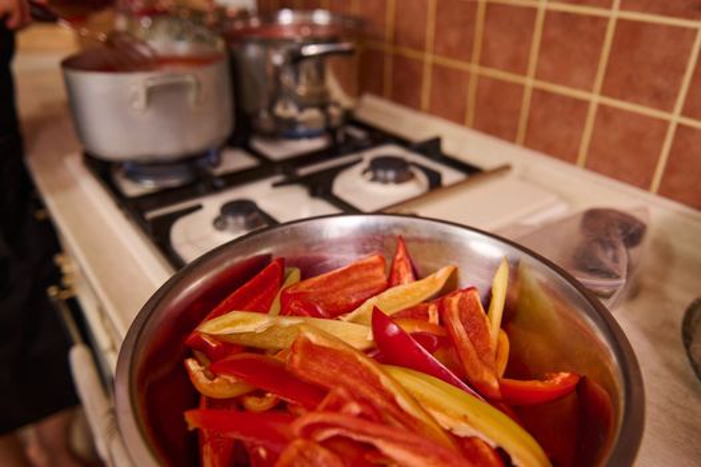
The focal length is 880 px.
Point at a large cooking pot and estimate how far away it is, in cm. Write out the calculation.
Location: (151, 102)
Endpoints: (69, 104), (232, 99)
Size in the image = sqrt((232 - 69)^2 + (104 - 99)^2) = 163 px
Actual size ≈ 23.3 cm
Distance from the camera = focal length * actual size / size in the image = 880 * 23.3 / 163 = 125.8 cm
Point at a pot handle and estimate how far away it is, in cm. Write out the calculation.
Location: (161, 83)
Endpoints: (133, 94), (199, 83)
Size in the image = sqrt((199 - 133)^2 + (94 - 83)^2) = 67 px
Actual size ≈ 9.2 cm
Distance from the camera = focal length * actual size / size in the image = 880 * 9.2 / 67 = 120.8 cm
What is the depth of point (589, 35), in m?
1.19
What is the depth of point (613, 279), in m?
1.00
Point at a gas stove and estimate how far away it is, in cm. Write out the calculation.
Location: (275, 184)
Endpoints: (119, 204), (479, 168)
Size in the image = sqrt((479 - 119)^2 + (204 - 168)^2) = 362 px
Actual size ≈ 52.6 cm
Distance from the camera = focal length * actual size / size in the image = 880 * 52.6 / 362 = 127.9 cm
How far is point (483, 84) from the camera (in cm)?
136.1
